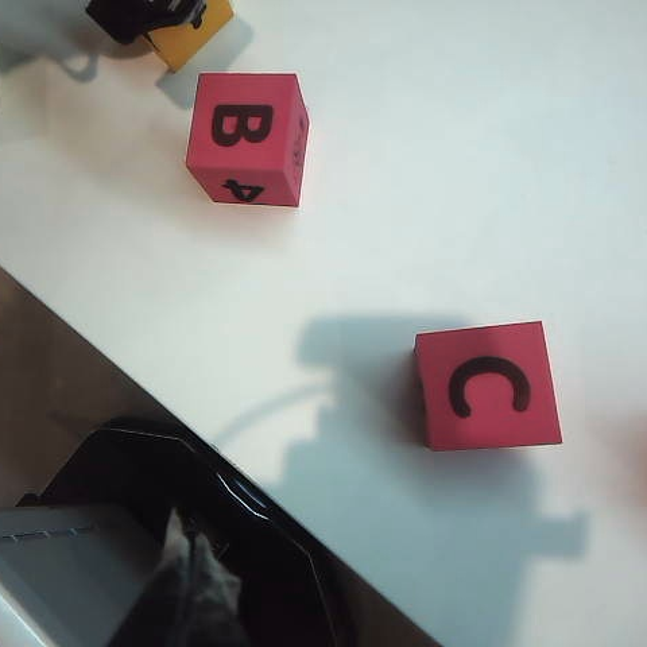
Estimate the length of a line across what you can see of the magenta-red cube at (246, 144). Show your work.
Real size ≈ 6.7 cm
Opposite edges: (243, 203), (251, 72)
Size in the image = sqrt((251 - 243)^2 + (203 - 72)^2) = 131 px
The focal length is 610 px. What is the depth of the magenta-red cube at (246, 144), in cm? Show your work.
Depth = focal length * real size / size in the image = 610 * 6.7 / 131 = 31.2 cm
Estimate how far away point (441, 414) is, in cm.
26.0
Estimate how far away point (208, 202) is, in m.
0.357
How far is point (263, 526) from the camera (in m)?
0.935
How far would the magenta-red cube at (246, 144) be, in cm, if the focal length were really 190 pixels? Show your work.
Depth = focal length * real size / size in the image = 190 * 6.7 / 131 = 9.7 cm
